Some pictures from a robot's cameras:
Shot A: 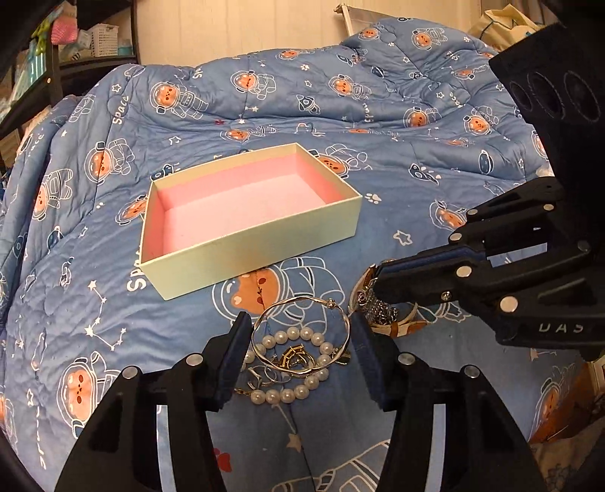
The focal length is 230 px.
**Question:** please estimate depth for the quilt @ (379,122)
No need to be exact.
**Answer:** 49cm

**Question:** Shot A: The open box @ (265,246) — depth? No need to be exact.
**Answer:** 19cm

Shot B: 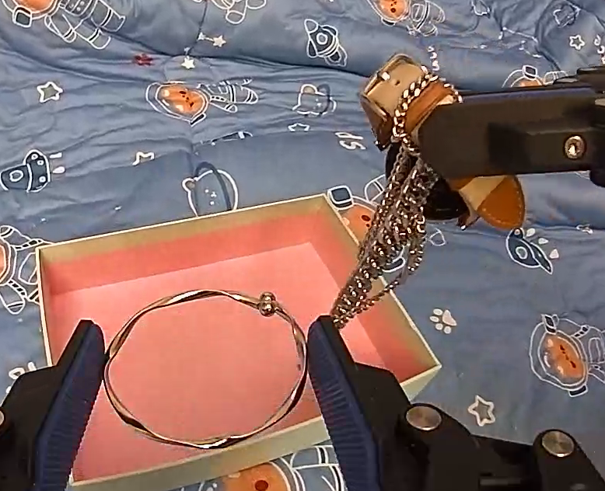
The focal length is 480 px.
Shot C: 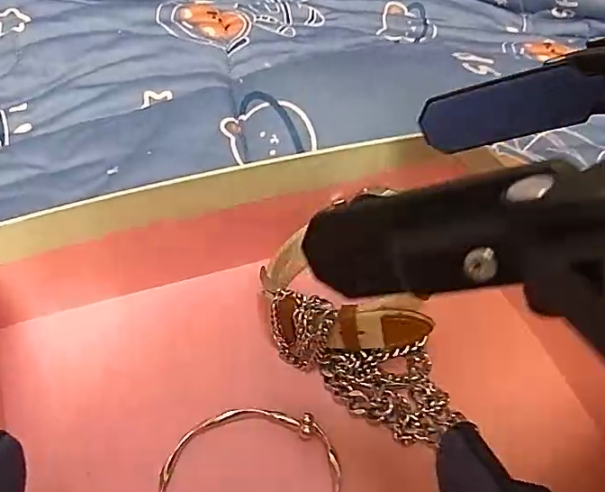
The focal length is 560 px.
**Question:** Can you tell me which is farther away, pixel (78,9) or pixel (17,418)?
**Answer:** pixel (78,9)

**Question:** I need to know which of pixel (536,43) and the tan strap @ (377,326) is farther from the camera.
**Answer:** pixel (536,43)

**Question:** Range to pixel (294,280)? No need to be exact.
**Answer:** 21cm

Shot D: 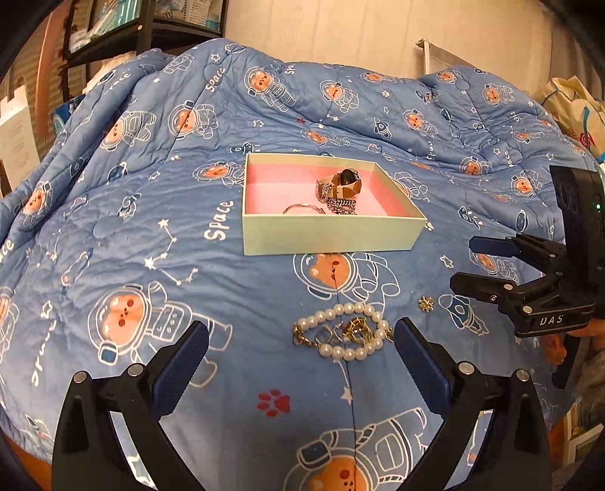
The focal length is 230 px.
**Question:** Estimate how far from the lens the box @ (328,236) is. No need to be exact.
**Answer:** 22cm

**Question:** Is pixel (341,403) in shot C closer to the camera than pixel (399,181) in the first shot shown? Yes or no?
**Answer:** yes

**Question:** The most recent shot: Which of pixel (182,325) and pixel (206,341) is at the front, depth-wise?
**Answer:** pixel (206,341)

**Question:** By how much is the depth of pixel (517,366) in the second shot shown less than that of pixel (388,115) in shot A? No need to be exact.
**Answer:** 16cm

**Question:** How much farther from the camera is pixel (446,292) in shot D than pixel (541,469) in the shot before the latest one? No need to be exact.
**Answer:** 5cm

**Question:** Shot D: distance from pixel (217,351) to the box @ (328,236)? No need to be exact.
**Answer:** 14cm

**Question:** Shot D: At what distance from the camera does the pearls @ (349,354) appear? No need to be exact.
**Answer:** 16cm

